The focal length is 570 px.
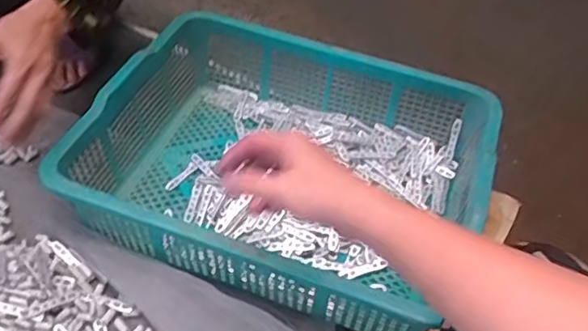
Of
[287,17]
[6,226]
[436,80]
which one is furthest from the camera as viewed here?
[287,17]

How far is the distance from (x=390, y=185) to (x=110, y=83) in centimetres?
39.7

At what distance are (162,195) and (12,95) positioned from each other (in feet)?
0.78

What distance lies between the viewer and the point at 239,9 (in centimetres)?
134.2

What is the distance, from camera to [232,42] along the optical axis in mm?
867

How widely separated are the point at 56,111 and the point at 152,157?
0.17m

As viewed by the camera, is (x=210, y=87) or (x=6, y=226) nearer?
(x=6, y=226)

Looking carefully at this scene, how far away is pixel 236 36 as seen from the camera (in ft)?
2.79

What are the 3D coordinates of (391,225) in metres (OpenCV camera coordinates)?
(0.065, 0.040, 0.376)

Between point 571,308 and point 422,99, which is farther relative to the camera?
point 422,99

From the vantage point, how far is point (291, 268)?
1.854 ft

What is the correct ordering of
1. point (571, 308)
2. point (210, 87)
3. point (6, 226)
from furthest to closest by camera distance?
point (210, 87) > point (6, 226) > point (571, 308)

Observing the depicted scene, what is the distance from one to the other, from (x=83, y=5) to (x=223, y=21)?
0.22 m

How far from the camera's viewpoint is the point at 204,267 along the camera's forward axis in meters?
0.67

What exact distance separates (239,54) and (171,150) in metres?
0.18

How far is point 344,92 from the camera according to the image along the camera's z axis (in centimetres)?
84.7

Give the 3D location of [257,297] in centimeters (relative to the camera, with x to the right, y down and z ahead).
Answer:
(-4.3, 15.4, 65.9)

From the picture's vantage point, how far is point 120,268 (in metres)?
0.64

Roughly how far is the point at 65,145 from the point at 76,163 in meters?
0.04

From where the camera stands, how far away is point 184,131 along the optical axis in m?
0.85

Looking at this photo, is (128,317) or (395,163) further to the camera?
(395,163)

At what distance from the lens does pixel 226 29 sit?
0.85 m

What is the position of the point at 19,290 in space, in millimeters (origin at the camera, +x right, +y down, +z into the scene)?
(-299, 136, 614)
